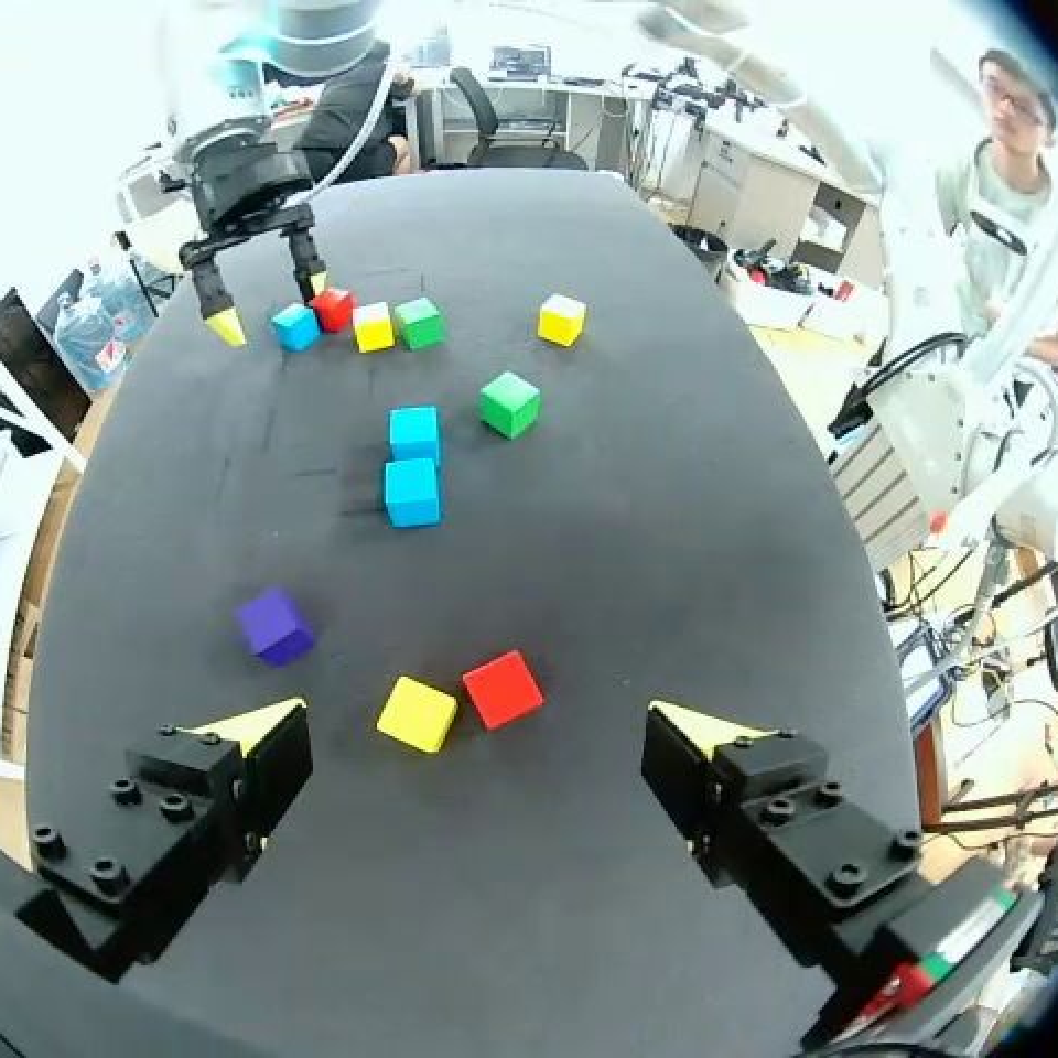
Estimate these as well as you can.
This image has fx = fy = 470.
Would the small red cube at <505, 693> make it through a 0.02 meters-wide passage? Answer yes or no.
No
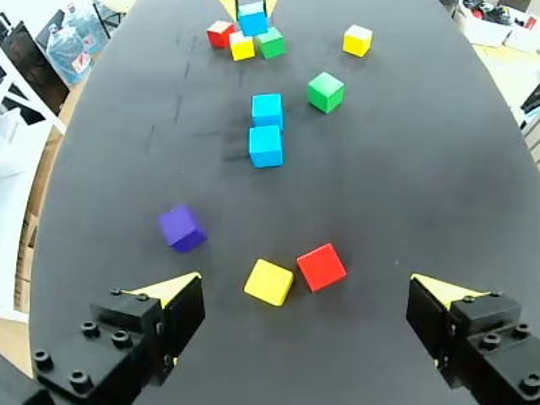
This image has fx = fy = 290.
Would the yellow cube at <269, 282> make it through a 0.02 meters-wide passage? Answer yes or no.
No
